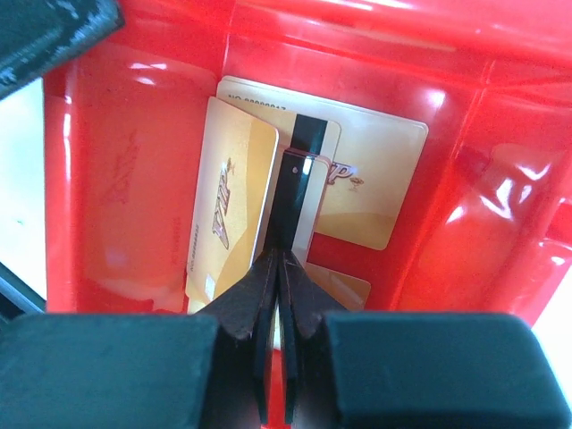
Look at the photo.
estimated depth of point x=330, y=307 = 8.5 centimetres
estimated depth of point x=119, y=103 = 10.4 centimetres
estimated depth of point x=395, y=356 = 3.1 centimetres
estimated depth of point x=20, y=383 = 2.9 centimetres
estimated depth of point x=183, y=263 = 16.9 centimetres
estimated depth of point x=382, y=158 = 14.5 centimetres
